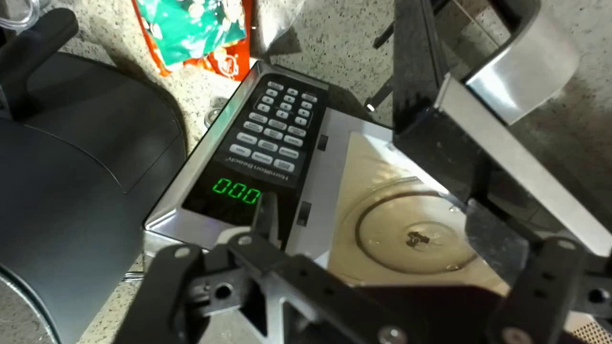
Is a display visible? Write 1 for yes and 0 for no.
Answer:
1
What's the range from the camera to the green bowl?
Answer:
can't see any green bowl
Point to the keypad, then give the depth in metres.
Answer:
(x=267, y=138), 0.308 m
